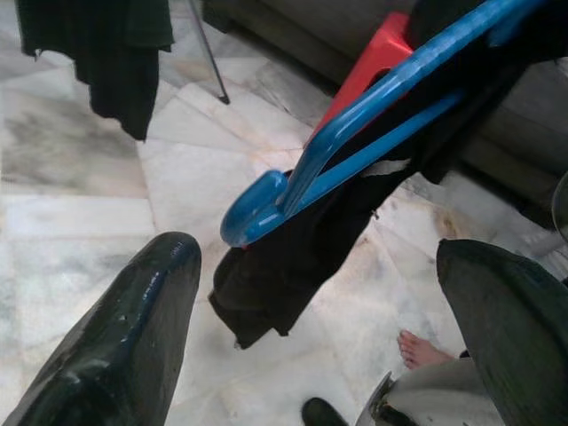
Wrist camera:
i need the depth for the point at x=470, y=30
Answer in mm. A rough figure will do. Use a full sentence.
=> From the lens, the point at x=470, y=30 is about 144 mm away.
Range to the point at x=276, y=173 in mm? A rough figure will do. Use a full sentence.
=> The distance between the lens and the point at x=276, y=173 is 176 mm.
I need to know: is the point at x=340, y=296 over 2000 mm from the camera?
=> no
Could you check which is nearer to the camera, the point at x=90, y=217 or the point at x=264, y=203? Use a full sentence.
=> Of the two, the point at x=90, y=217 and the point at x=264, y=203, the one nearest the camera is the point at x=264, y=203.
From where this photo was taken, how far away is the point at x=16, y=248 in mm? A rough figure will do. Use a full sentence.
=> Along the camera's viewing axis, the point at x=16, y=248 is 735 mm out.
